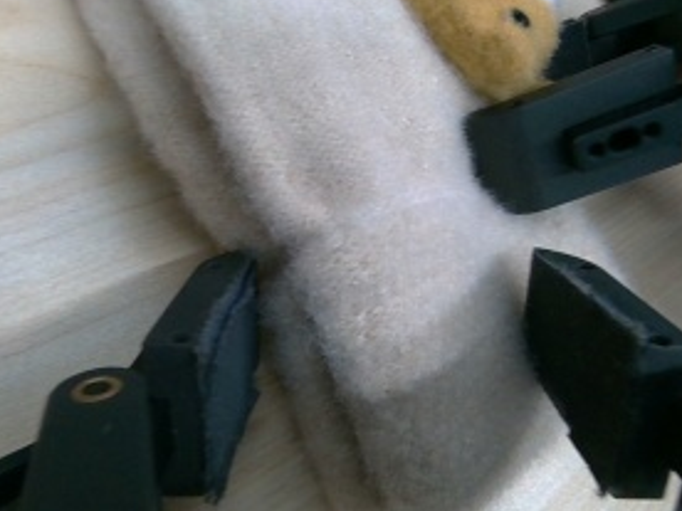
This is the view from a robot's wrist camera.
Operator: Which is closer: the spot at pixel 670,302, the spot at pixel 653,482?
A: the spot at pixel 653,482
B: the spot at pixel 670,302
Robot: A: the spot at pixel 653,482
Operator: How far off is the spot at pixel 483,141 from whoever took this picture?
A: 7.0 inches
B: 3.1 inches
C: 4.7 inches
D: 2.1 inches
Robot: C: 4.7 inches
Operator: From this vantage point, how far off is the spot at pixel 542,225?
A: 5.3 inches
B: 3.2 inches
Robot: A: 5.3 inches
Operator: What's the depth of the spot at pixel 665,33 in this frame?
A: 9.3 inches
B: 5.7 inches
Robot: B: 5.7 inches
